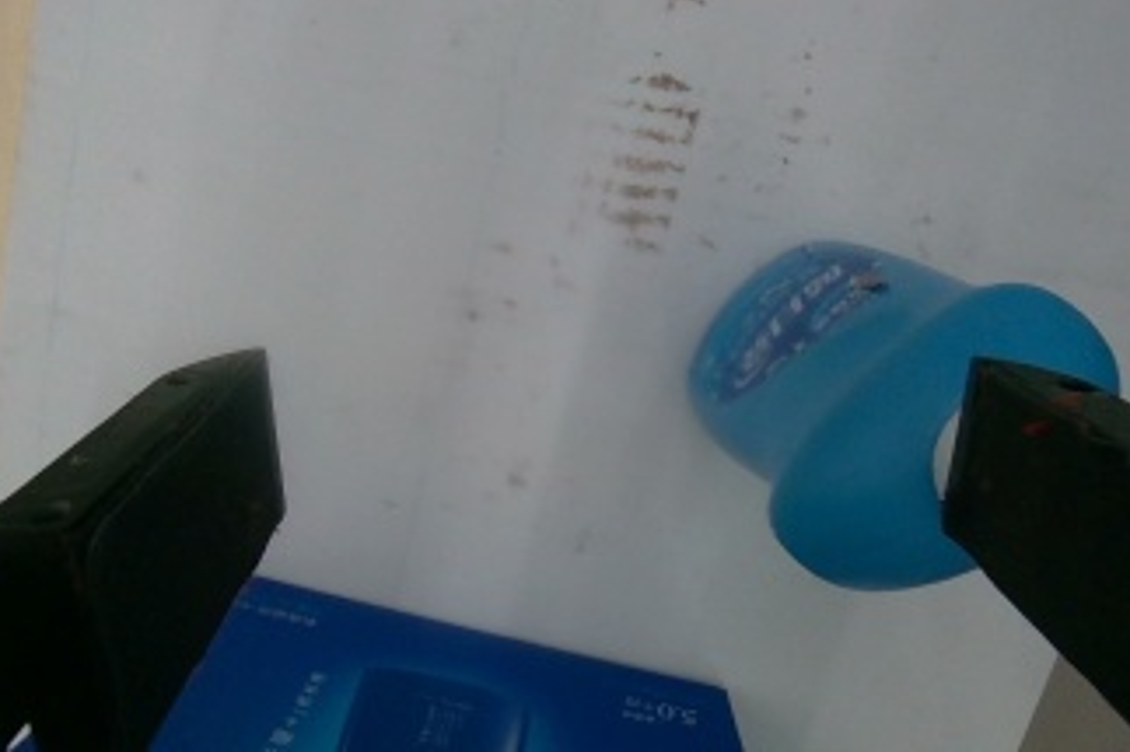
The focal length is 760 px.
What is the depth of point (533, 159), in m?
0.31
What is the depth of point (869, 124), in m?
0.32
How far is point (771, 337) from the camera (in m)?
0.25
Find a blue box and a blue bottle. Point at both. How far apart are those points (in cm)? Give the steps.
Blue box: pixel (334, 673), depth ≈ 29.4 cm
Blue bottle: pixel (848, 334), depth ≈ 20.1 cm
Difference across the image ≈ 20.8 cm
Depth difference = 29.4 − 20.1 = 9.3 cm
Straight-line distance = √(difference across the image² + depth difference²) = √(20.8² + 9.3²) = 22.8 cm
